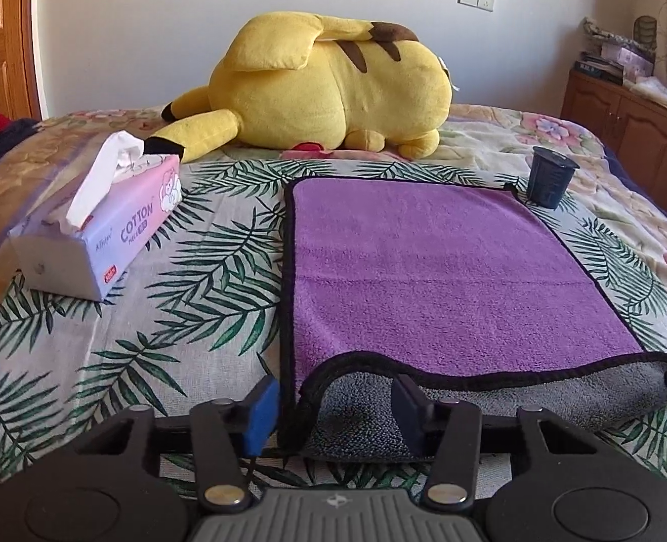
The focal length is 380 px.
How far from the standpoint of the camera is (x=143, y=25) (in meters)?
1.156

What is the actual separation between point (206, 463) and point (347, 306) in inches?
7.18

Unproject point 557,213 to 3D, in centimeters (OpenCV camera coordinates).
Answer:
(29.0, -8.0, 42.4)

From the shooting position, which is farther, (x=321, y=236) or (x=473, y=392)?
(x=321, y=236)

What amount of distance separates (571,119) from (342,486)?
6.421 ft

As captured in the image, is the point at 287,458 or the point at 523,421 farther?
the point at 287,458

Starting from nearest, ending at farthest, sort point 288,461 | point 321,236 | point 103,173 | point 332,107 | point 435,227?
point 288,461 < point 103,173 < point 321,236 < point 435,227 < point 332,107

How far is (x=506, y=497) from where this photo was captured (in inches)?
2.08

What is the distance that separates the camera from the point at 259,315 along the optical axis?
231 millimetres

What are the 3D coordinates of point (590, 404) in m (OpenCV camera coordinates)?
(0.151, 0.075, 0.173)

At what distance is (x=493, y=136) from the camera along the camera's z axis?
73.3cm

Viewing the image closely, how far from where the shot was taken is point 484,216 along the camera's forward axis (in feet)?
1.221

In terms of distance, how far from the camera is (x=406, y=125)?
552 mm

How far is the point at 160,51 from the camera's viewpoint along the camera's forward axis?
1243 millimetres

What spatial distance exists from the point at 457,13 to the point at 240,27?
2.933ft

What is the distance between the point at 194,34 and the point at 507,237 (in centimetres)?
148.2

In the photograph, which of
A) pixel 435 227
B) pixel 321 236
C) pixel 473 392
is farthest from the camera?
pixel 435 227

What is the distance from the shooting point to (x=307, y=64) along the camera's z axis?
19.12 inches

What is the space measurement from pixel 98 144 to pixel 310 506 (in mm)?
656

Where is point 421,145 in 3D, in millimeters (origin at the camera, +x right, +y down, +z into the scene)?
(143, -206, 581)

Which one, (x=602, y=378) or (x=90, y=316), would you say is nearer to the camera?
(x=602, y=378)

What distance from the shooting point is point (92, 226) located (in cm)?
21.3

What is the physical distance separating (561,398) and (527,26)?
70.75 inches
